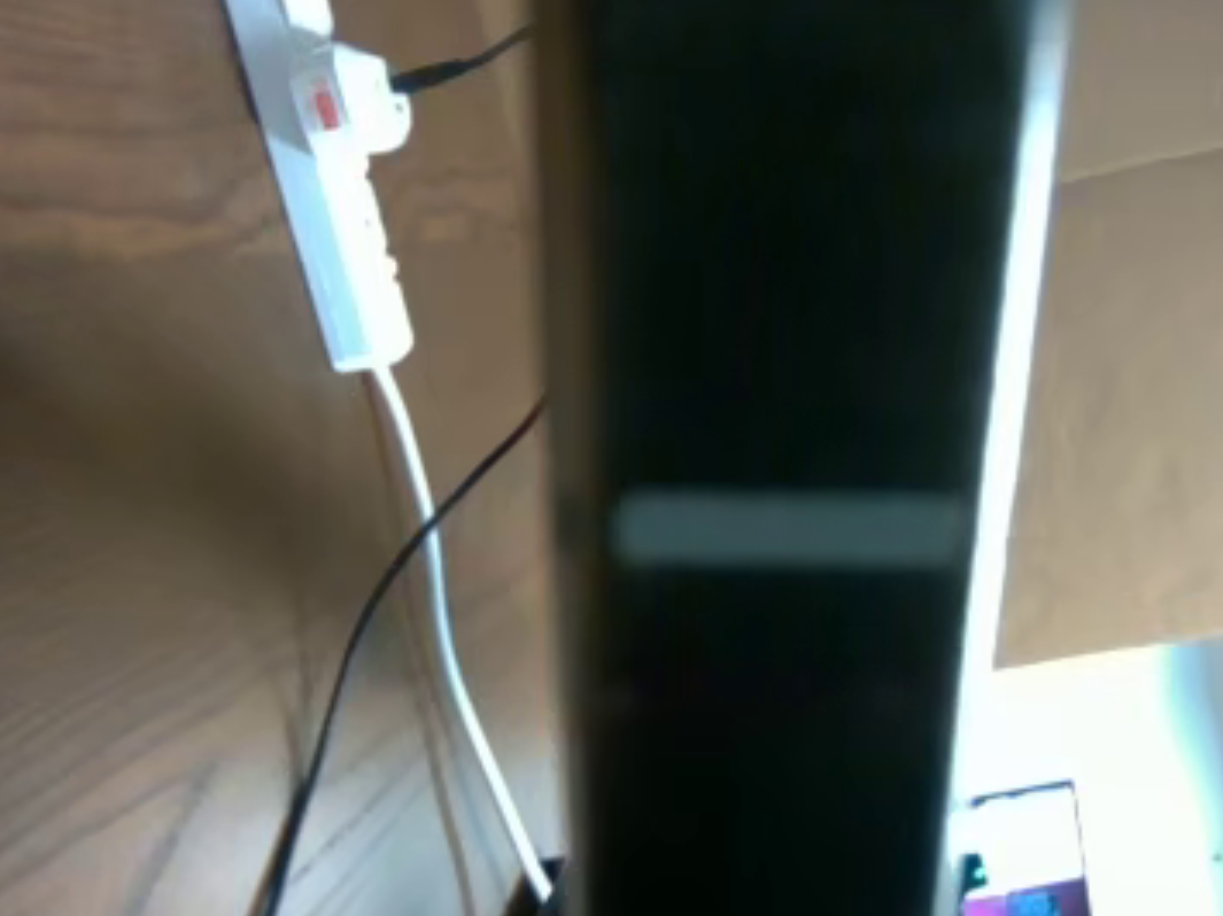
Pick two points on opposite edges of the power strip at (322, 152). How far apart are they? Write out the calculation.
True size: about 6.5 cm
Opposite edges: (275, 167), (407, 127)
Apparent size = sqrt((407 - 275)^2 + (167 - 127)^2) = 138 px
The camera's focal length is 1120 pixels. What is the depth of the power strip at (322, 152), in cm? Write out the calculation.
Depth = focal length * true size / apparent size = 1120 * 6.5 / 138 = 52.8 cm
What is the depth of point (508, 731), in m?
0.681
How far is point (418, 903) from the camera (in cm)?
53.1
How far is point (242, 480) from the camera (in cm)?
45.9
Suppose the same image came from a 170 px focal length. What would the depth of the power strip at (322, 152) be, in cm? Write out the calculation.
Depth = focal length * true size / apparent size = 170 * 6.5 / 138 = 8.0 cm
